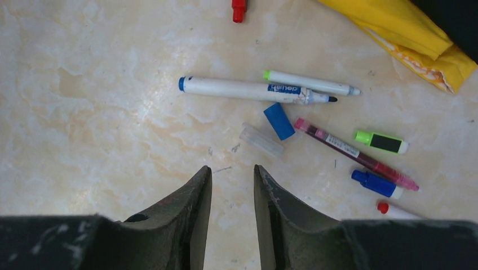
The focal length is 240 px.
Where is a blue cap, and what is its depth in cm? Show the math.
Location: (279, 120)
Edges: (270, 105), (288, 137)
Size in the image = sqrt((288 - 270)**2 + (137 - 105)**2) = 37 px
Actual size ~ 3.1 cm
Depth = focal length * actual size / size in the image = 240 * 3.1 / 37 = 20.1 cm
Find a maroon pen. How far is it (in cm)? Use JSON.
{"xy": [355, 153], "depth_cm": 20.5}
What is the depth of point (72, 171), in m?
0.268
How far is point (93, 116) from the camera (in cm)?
25.5
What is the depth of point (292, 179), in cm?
22.6
